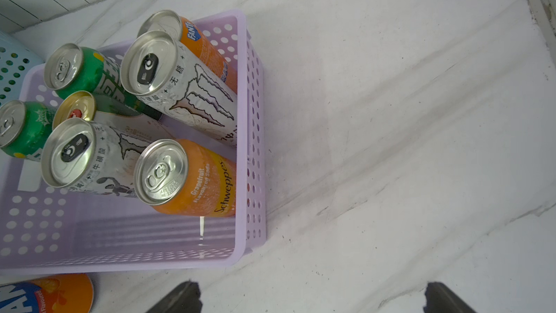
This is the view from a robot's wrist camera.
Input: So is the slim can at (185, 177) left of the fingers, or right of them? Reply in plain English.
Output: I'd say left.
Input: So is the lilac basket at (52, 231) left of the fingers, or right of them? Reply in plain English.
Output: I'd say left.
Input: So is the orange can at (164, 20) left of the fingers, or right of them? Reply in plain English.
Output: I'd say left.
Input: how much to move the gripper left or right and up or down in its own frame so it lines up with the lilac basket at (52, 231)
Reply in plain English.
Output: Move the gripper 36.6 centimetres left and 14.1 centimetres down.
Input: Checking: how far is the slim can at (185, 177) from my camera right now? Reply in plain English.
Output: Its depth is about 19.4 centimetres.
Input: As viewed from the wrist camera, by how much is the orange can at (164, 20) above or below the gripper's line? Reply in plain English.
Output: Estimate: 10.1 centimetres up.
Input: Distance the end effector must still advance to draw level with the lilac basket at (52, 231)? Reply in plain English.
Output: Something like 18.7 centimetres.
